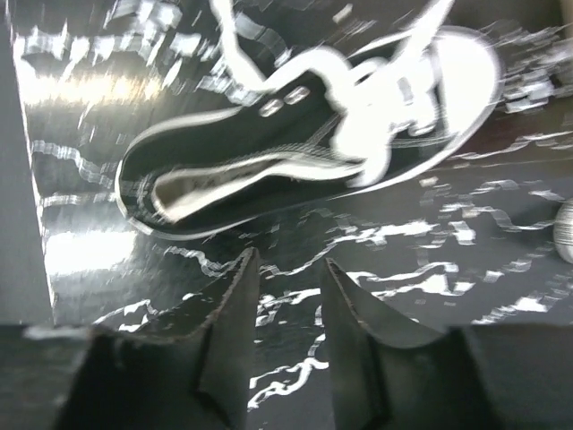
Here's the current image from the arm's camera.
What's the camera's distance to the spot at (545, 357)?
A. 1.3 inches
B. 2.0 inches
A.
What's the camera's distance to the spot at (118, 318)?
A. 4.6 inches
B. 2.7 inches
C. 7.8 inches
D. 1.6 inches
C.
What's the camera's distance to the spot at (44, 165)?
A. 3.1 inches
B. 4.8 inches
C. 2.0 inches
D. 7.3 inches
D.
